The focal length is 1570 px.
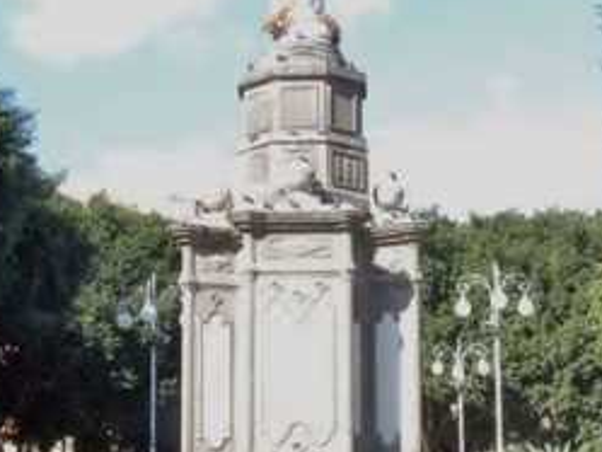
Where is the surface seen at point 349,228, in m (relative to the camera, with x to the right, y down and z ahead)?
(0.81, 0.04, 26.19)

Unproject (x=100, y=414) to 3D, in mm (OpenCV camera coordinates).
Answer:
(-7022, 6607, 55442)

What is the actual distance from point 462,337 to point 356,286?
29.6 metres

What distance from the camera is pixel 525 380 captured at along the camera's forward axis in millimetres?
57300

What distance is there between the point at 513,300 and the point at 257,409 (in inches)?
1315

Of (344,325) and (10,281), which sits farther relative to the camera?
(10,281)

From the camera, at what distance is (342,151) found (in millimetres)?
27469

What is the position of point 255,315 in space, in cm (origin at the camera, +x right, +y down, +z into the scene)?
(-76, 149, 2619)

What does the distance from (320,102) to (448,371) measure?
30.0 m

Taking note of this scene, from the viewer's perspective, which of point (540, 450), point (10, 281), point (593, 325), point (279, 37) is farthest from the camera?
point (593, 325)

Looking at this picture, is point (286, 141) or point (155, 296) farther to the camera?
point (155, 296)

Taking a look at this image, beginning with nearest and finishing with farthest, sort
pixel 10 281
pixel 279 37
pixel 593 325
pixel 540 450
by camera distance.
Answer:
pixel 540 450, pixel 279 37, pixel 10 281, pixel 593 325

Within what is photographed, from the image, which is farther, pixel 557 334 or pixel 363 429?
pixel 557 334

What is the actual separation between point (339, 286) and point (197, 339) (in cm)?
269

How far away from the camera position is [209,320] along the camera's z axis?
26.9 metres

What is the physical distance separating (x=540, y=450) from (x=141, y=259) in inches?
1408

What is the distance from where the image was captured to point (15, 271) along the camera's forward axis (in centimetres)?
4073

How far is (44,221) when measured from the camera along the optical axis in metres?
42.6

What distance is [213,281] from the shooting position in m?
27.0

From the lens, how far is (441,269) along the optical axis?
58.5 meters

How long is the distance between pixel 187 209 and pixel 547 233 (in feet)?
116

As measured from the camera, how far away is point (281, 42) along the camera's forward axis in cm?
2826

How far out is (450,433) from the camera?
59.5 m
